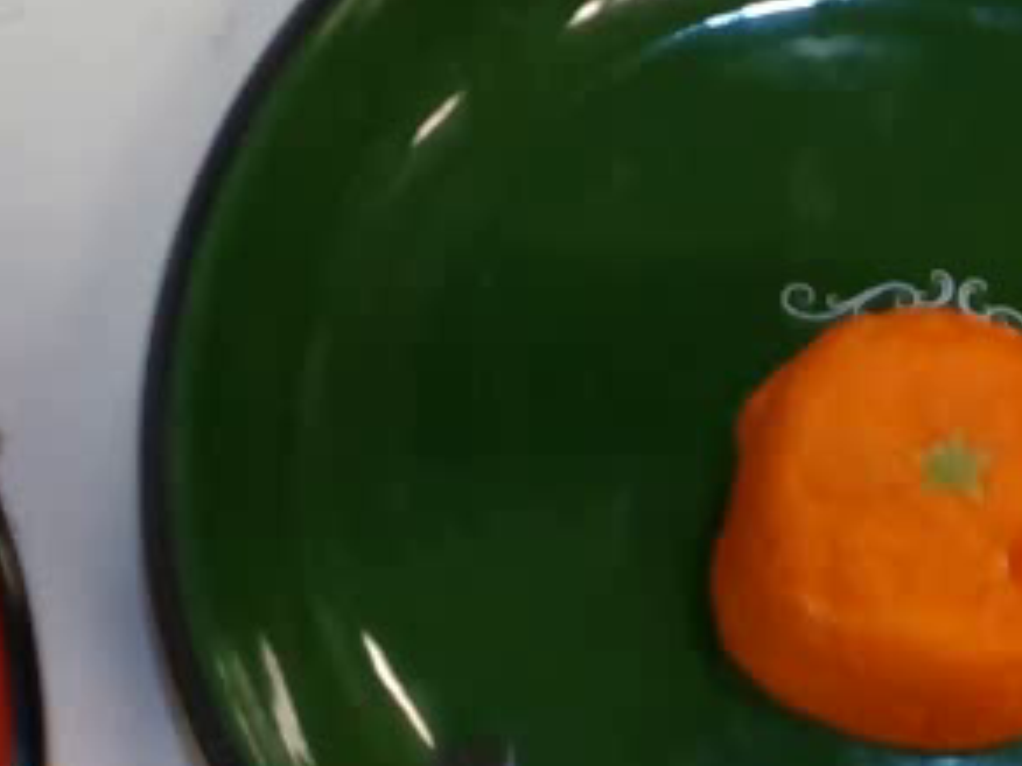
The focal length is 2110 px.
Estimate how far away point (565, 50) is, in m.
0.354
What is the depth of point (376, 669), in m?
0.323
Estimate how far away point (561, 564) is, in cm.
33.2
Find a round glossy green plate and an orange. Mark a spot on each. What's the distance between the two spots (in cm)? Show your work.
Round glossy green plate: at (789, 33), depth ≈ 35.7 cm
Orange: at (929, 564), depth ≈ 28.6 cm
Offset in the image plane ≈ 8.6 cm
Depth offset = 35.7 - 28.6 = 7.1 cm
Total distance = sqrt(offset in the image plane^2 + depth offset^2) = sqrt(8.6^2 + 7.1^2) = 11.2 cm
